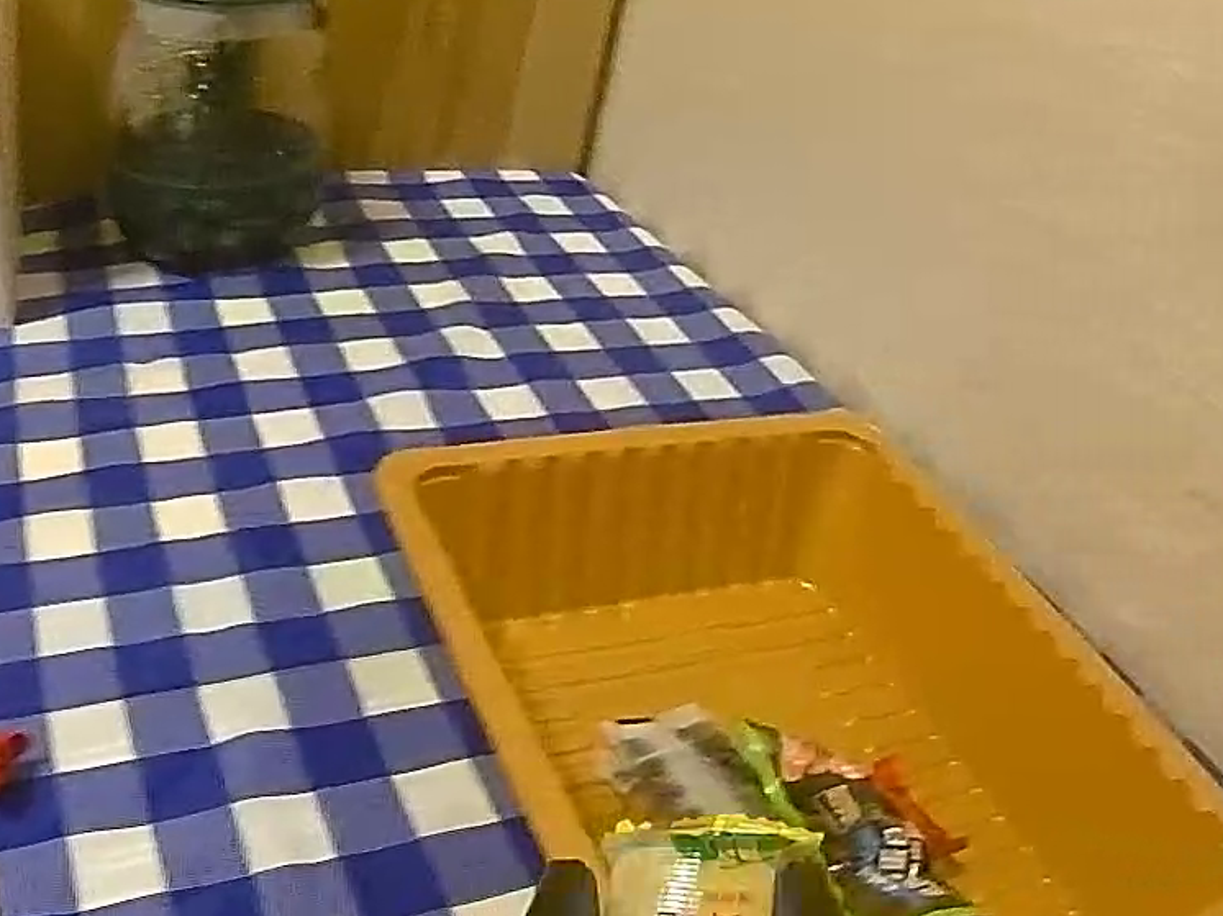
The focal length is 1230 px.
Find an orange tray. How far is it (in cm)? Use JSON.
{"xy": [782, 572], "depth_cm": 51.6}
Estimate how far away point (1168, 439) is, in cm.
48.3
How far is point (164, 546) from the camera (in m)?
0.454
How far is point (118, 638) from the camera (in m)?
0.411
